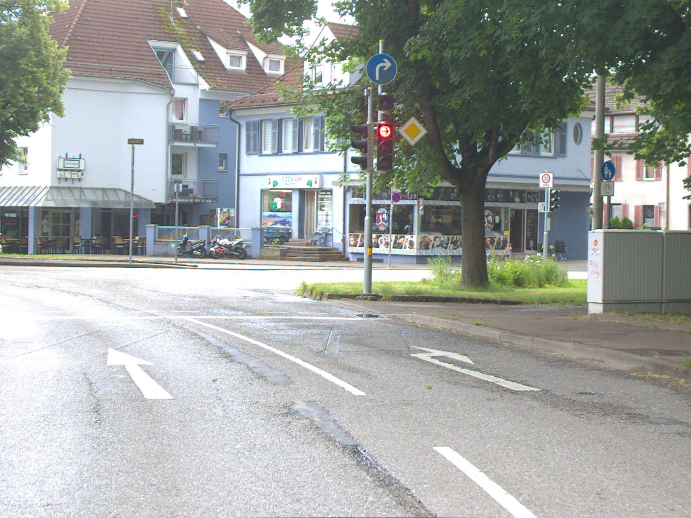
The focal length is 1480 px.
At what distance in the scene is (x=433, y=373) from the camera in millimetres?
14817

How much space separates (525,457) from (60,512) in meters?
3.19

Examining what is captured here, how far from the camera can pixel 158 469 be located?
9.17 meters

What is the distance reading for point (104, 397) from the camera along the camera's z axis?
500 inches

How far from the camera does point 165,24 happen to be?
7937 centimetres

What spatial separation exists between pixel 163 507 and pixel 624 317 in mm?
13717

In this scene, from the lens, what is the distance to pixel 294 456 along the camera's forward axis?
9595 millimetres

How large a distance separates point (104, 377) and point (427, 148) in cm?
1931

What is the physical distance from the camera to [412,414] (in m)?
11.6

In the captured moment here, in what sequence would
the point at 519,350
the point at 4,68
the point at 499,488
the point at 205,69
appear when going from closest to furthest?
the point at 499,488 < the point at 519,350 < the point at 4,68 < the point at 205,69

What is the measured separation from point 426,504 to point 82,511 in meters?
1.85

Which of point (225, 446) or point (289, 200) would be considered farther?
point (289, 200)

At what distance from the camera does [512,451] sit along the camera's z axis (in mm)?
9754

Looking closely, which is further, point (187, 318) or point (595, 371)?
point (187, 318)

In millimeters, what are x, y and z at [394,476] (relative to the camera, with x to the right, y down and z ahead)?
(295, 1302, 8931)

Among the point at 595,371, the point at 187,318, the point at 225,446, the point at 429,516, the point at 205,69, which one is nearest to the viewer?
the point at 429,516

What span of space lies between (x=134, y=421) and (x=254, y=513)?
142 inches

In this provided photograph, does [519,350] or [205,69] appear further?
[205,69]

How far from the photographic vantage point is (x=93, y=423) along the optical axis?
36.6ft

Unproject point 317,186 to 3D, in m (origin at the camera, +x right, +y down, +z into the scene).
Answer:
(-1.31, -3.39, 69.18)

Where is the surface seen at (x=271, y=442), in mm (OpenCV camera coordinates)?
(-517, 1280, 10380)

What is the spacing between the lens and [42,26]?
2048 inches

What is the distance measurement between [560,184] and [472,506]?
52.8 meters
